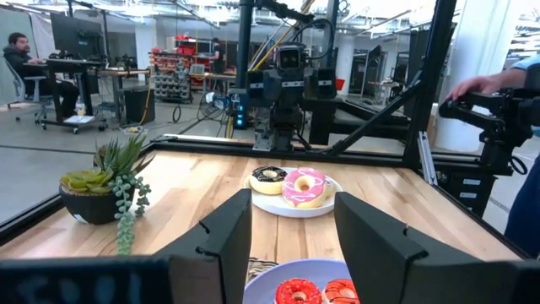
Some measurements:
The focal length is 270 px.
What is the depth value of the pink donut near 304,186? In millimeters, please. A rough figure will do.
Answer:
541 mm.
Which has more distance from the camera: the brown donut near 268,176 or the table near 261,230?
Answer:
The brown donut.
Say which is nearer to the lens: point 168,45 or point 83,78.
Answer:
Point 83,78.
Find the depth of point 84,243. In millimeters, please. A rough figure will do.
Answer:
371 mm.
How much distance separates the camera from point 199,171? In millimeters, please. A rough figure will do.
Answer:
639 mm.
What is the distance between the brown donut near 268,176 and the pink donut near 304,186, measured point to point? In millimeters, please. A rough figure will do.
Answer:
79 mm.
Please compare point 116,198 and point 80,129 and say which is nearer to the camera.
Answer:
Point 116,198.
Report the depth value at point 150,30. In millimeters, please. A rough figure will do.
Answer:
4459 mm.
